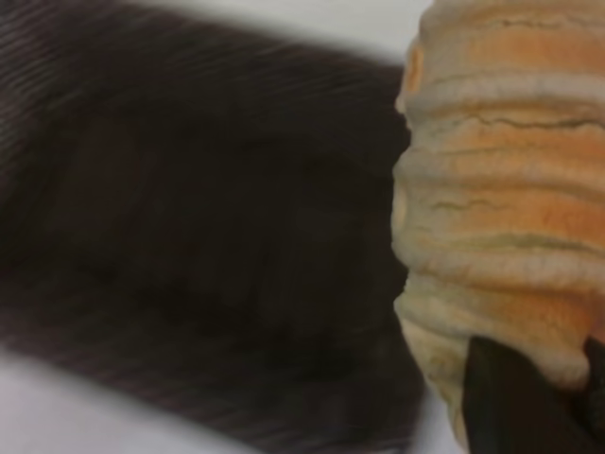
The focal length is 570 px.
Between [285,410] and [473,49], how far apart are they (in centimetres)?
24.6

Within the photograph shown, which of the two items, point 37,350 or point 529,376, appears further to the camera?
point 37,350

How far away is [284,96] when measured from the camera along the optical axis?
372 millimetres

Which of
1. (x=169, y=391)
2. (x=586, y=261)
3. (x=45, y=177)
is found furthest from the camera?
(x=45, y=177)

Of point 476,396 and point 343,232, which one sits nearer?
point 476,396

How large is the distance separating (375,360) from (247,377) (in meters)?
0.072

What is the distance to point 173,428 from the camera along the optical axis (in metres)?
0.320

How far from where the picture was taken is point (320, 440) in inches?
12.15

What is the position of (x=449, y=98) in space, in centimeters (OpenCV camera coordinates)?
(2.9, -2.6, 11.2)

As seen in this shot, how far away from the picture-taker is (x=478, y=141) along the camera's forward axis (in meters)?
0.108

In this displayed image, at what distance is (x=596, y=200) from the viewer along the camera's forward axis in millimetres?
101

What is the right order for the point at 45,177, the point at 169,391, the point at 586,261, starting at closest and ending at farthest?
the point at 586,261
the point at 169,391
the point at 45,177

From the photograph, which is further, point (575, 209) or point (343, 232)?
point (343, 232)

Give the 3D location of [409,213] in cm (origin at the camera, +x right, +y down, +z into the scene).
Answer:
(2.4, -0.4, 12.2)

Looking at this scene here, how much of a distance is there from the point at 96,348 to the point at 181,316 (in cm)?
5.3

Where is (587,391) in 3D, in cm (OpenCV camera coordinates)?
(5.4, 3.0, 10.8)

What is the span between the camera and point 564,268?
0.329ft

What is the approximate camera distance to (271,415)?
314 mm

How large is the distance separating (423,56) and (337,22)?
293 millimetres

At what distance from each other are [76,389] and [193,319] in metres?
0.078

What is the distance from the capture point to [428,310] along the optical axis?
0.365 ft

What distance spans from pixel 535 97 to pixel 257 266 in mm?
246

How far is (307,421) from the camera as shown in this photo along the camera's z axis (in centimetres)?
31.1
